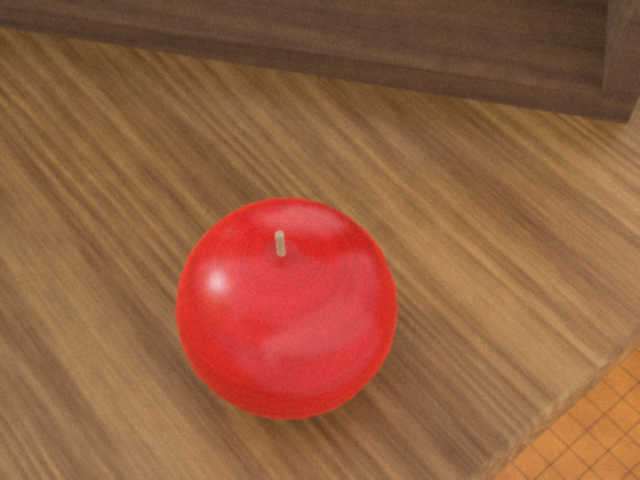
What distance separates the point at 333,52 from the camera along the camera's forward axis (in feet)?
1.222

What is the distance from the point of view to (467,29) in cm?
37.9

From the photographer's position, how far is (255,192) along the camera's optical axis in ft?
1.146

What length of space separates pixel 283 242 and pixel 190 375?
0.083 meters

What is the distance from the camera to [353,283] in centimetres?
25.4

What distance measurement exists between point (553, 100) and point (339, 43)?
96mm

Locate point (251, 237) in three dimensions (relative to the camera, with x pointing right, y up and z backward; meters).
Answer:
(-0.021, 0.001, -0.258)

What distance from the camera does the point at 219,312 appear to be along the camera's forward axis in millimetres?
251

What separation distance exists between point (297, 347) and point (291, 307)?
0.012 meters

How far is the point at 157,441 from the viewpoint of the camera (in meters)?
0.292

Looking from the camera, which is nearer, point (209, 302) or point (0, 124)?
point (209, 302)

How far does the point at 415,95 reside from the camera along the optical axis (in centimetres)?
37.7

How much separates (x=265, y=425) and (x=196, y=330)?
5.5 centimetres

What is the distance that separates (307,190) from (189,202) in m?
0.048

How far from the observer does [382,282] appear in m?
0.264

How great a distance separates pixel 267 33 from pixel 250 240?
15.3 centimetres

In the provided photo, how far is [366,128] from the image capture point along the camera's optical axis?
367mm

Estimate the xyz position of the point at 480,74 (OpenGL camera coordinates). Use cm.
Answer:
(6.8, 7.1, -36.4)

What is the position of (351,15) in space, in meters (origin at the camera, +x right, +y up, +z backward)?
(0.014, 0.101, -0.385)

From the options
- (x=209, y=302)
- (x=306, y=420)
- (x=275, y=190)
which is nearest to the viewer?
(x=209, y=302)

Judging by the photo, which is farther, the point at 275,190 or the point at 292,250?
the point at 275,190

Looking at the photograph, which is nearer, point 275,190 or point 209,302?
point 209,302

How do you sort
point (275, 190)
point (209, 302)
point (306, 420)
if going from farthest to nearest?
point (275, 190) → point (306, 420) → point (209, 302)
